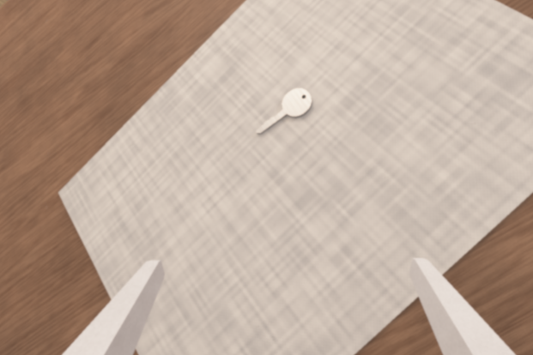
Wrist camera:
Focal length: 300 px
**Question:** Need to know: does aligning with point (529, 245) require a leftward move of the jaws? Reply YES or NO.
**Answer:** NO

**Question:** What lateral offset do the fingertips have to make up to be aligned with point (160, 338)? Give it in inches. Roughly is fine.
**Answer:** left 4 in

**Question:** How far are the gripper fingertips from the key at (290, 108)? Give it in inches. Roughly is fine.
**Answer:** roughly 7 in

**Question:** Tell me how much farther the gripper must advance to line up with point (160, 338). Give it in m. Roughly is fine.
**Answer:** roughly 0.07 m

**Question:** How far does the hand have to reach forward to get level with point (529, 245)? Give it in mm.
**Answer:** roughly 65 mm

